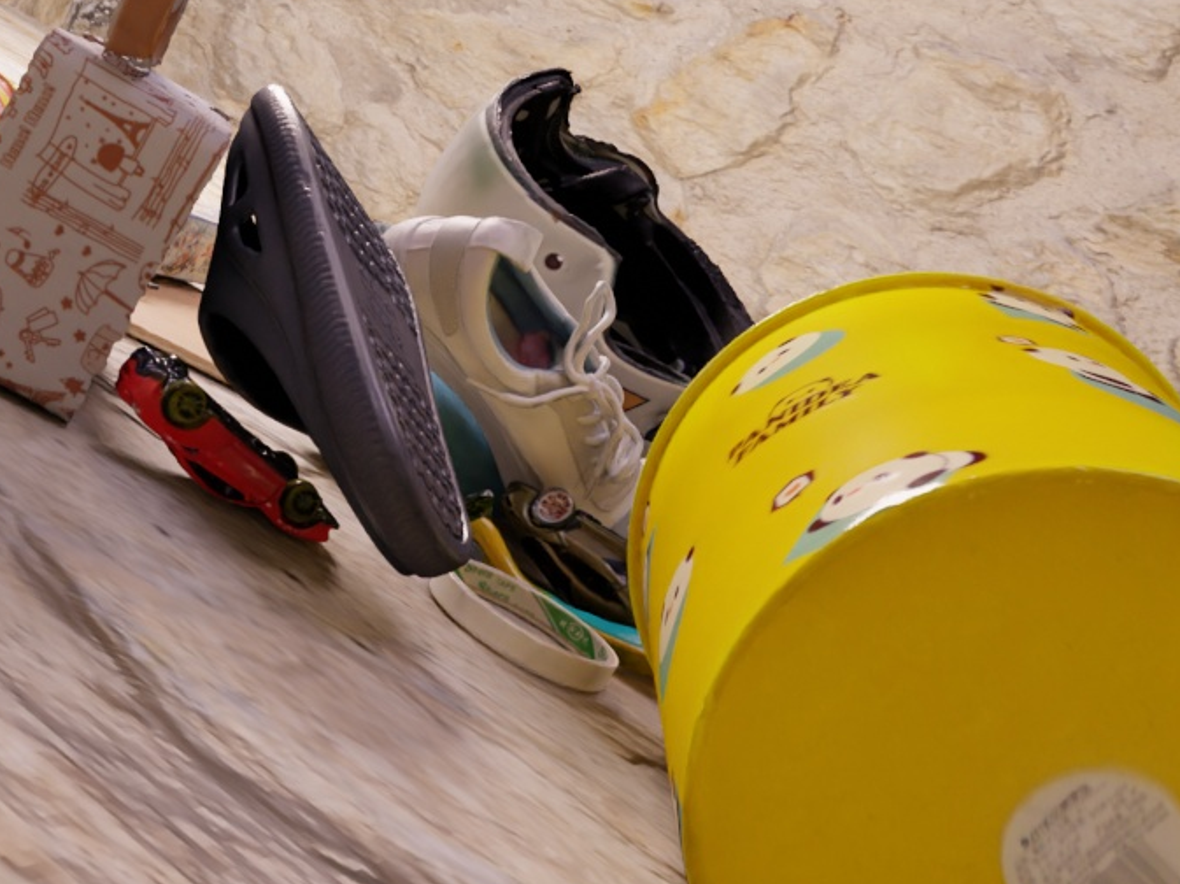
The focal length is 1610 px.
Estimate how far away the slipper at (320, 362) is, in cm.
63.8
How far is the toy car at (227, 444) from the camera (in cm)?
62.7
